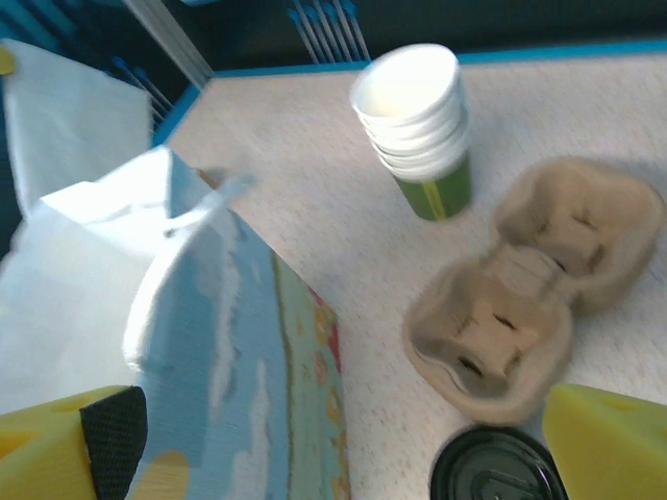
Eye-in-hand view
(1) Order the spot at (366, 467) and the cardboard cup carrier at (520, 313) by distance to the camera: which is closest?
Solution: the cardboard cup carrier at (520, 313)
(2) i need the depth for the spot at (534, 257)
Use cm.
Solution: roughly 29.8 cm
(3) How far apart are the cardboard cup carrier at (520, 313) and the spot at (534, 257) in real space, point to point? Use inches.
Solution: roughly 1.7 in
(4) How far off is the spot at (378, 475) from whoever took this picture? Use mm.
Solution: roughly 352 mm
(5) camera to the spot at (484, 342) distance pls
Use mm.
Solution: roughly 323 mm
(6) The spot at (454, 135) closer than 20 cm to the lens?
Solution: no
